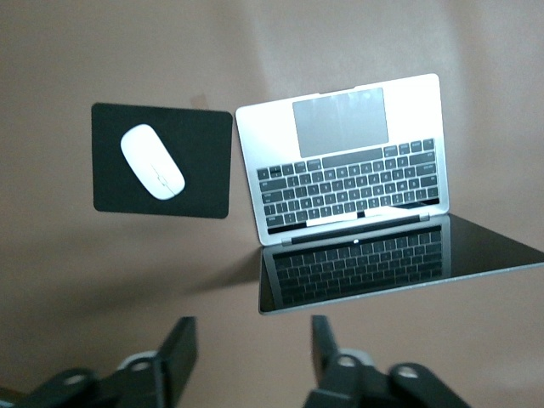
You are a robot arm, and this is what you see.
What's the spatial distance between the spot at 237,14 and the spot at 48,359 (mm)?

621

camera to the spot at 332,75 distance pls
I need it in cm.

47.8

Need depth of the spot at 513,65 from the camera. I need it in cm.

48.4

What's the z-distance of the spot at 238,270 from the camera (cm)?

52.6

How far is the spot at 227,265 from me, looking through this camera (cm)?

52.4

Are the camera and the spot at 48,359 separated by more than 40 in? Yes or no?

no

